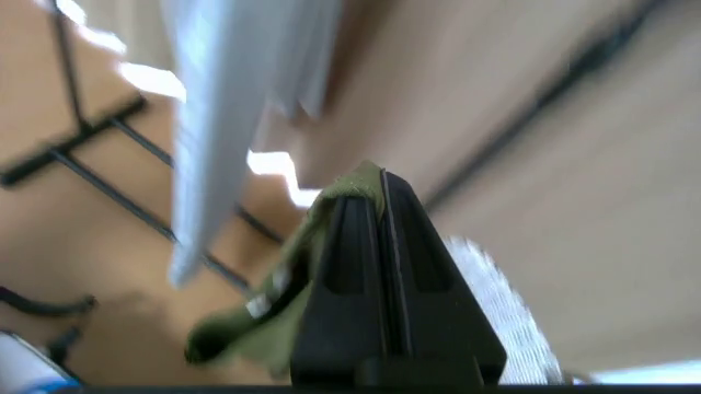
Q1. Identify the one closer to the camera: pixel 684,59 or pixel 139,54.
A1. Pixel 684,59

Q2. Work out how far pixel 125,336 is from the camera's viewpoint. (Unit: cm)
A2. 68.4 cm

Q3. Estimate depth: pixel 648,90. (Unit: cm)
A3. 51.3 cm

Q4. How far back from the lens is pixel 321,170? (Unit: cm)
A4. 89.7 cm

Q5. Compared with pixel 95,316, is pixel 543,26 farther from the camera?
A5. No

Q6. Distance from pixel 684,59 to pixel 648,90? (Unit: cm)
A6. 5.0 cm

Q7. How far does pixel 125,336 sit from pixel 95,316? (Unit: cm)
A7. 6.6 cm

